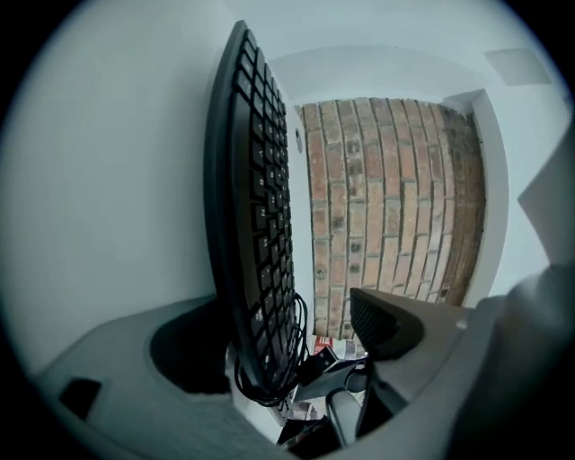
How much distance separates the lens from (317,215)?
46.8cm

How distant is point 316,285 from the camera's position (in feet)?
1.709

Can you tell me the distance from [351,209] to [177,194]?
18.04 inches

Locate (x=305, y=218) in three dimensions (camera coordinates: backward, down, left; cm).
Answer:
(-41.6, -3.3, -5.0)

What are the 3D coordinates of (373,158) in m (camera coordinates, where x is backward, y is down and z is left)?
(-0.376, -0.233, -0.275)

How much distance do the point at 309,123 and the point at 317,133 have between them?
0.169ft

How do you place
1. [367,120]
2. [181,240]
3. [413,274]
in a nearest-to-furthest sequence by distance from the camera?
[181,240] → [367,120] → [413,274]

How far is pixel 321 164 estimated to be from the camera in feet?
1.413

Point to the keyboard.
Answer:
(255, 225)

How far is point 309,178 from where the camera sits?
1.481 feet

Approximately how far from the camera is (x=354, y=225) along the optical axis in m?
0.437

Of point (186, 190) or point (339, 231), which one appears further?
point (339, 231)

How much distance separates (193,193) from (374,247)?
51.1cm

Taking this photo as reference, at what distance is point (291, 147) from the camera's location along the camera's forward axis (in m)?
0.292

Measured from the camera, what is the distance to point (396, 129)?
32.8 centimetres

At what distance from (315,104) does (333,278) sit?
66.3 cm

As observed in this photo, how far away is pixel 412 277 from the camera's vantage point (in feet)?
1.316
